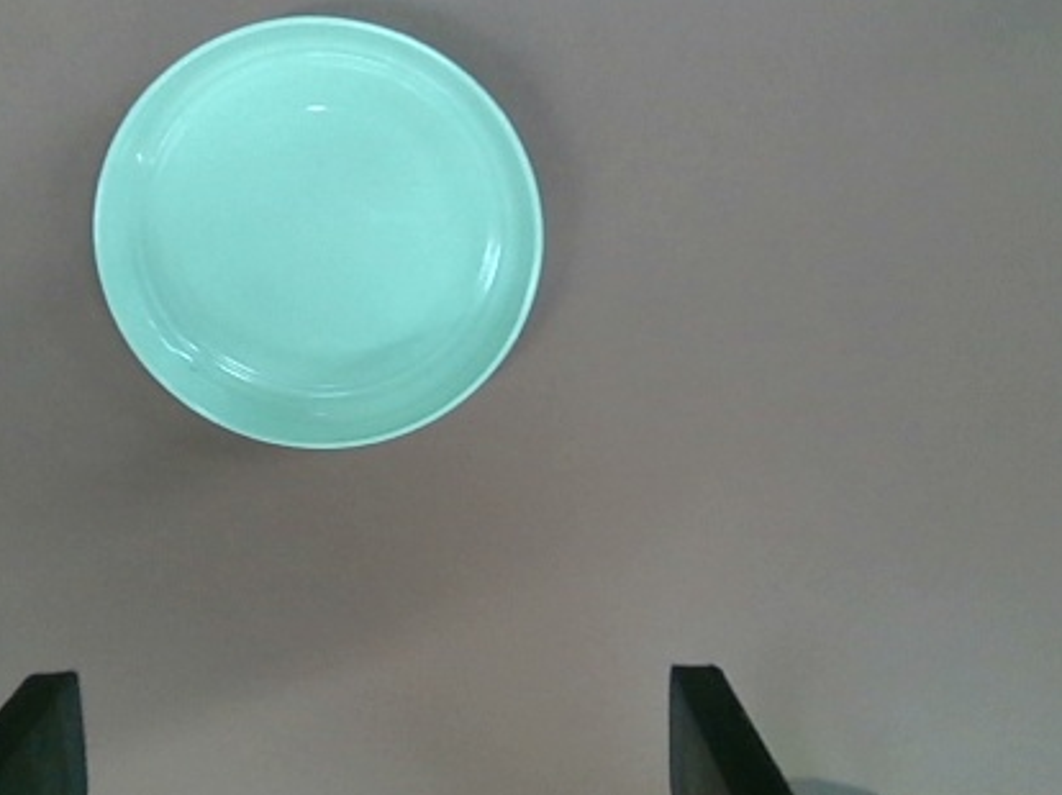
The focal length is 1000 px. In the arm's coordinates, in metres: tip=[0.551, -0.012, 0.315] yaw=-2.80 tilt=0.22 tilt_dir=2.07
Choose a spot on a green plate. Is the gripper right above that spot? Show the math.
Green plate: pixel (319, 224)
Going straight down, the gripper lands at: (386, 229)
Gap right in the image: about -0.031 m
Gap up in the image: about 0.003 m
Image right, in the arm's axes = (cos(yaw), sin(yaw)) = (cos(-2.80), sin(-2.80)) = (-0.942, -0.335)
Image up, in the arm's axes = (-sin(yaw), cos(yaw)) = (0.335, -0.942)
Move = gap right * image right + gap up * image up = -0.031 * (-0.942, -0.335) + 0.003 * (0.335, -0.942) = (0.030, 0.008) m
New position = tip + move = (0.551, -0.012) + (0.030, 0.008) = (0.581, -0.004) m
Distance to move = sqrt(0.030^2 + 0.008^2) = 0.031 m
Lined up (within 0.02 m)? 0.031 >= 0.02, so no
